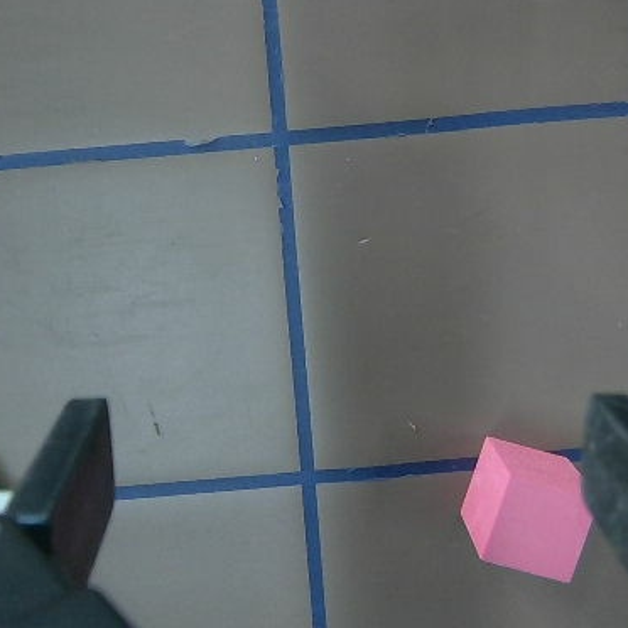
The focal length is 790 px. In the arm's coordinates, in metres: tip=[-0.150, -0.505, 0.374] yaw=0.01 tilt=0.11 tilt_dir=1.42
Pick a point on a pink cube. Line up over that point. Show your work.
Pink cube: pixel (525, 517)
Going straight down, the gripper lands at: (311, 222)
Offset right in the image: about 0.129 m
Offset up in the image: about -0.176 m
Image right, in the arm's axes = (cos(yaw), sin(yaw)) = (cos(0.01), sin(0.01)) = (1.000, 0.010)
Image up, in the arm's axes = (-sin(yaw), cos(yaw)) = (-0.010, 1.000)
Move = offset right * image right + offset up * image up = 0.129 * (1.000, 0.010) + (-0.176) * (-0.010, 1.000) = (0.131, -0.175) m
New position = tip + move = (-0.150, -0.505) + (0.131, -0.175) = (-0.019, -0.680) m
Length of the move = sqrt(0.131^2 + (-0.175)^2) = 0.219 m
Lined up before the move (within 0.02 m)? 0.219 >= 0.02, so no
